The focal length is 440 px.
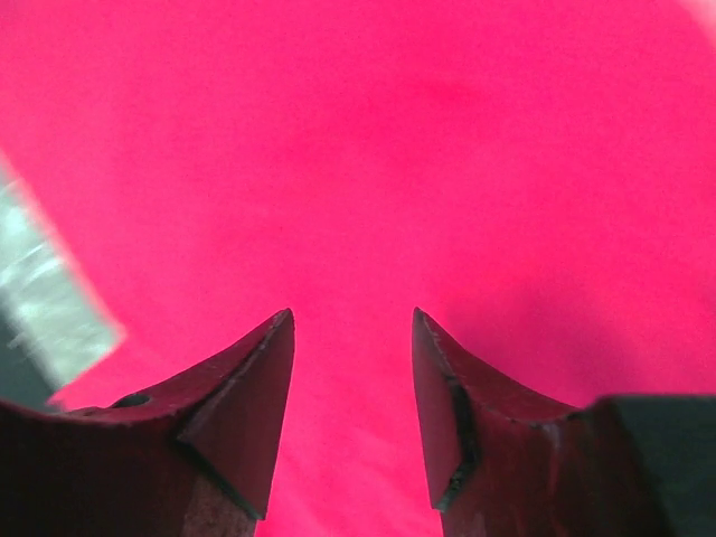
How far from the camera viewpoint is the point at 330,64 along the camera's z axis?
0.666ft

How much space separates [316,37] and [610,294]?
0.588ft

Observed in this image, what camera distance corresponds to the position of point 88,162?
0.837 feet

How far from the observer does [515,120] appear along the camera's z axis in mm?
187

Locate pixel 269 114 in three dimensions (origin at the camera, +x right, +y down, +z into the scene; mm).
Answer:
(-49, -75, 218)

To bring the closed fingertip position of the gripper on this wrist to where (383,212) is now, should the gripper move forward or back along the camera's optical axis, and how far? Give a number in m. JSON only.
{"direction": "forward", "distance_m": 0.069}

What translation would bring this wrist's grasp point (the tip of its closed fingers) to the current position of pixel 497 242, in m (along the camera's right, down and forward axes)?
(0.067, -0.030, 0.057)

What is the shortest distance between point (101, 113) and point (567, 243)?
0.834ft

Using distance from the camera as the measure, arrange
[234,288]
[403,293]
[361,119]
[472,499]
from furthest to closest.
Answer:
[234,288]
[403,293]
[361,119]
[472,499]

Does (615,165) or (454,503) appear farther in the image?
(615,165)

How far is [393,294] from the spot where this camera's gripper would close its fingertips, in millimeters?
84

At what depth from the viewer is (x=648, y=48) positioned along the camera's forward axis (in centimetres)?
16.7

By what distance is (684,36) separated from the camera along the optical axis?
6.40 inches

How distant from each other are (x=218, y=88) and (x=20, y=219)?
0.17 m

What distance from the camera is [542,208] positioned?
0.20 metres

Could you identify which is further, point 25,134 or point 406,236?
point 25,134

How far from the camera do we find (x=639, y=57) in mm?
168

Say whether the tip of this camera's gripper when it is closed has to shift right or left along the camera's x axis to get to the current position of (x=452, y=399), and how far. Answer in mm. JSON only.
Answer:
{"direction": "right", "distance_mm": 20}

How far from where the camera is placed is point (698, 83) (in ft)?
0.54

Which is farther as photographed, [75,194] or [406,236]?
[75,194]

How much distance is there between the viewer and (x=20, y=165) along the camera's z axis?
0.27 metres

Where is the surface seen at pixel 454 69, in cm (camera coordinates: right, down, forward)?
(3.8, -8.5, 18.9)

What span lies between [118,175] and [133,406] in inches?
8.79

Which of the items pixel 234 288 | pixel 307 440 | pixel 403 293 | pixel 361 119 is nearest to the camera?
pixel 361 119

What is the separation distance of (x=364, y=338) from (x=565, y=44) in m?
0.17

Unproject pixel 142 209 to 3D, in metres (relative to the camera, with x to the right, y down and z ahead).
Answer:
(-0.131, -0.033, 0.255)

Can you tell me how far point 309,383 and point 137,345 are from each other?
122 millimetres
